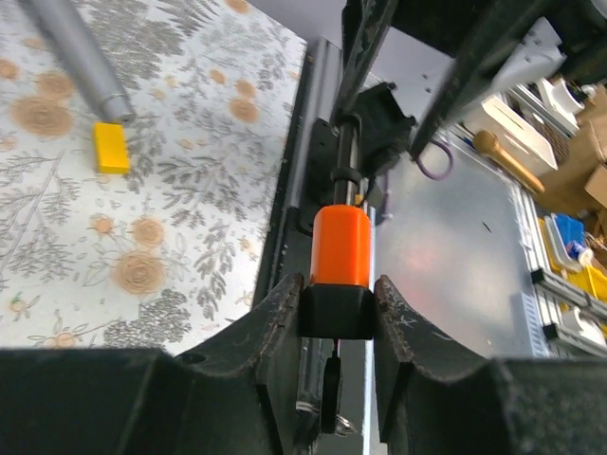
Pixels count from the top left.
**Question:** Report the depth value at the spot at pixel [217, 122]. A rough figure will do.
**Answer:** 51 cm.

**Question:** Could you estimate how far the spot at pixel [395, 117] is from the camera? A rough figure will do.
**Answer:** 44 cm.

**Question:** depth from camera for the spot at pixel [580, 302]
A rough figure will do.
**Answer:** 76 cm.

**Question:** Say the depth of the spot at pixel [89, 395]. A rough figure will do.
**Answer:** 3 cm.

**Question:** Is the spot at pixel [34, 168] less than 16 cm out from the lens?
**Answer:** No.

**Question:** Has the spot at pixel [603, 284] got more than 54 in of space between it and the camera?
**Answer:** Yes.

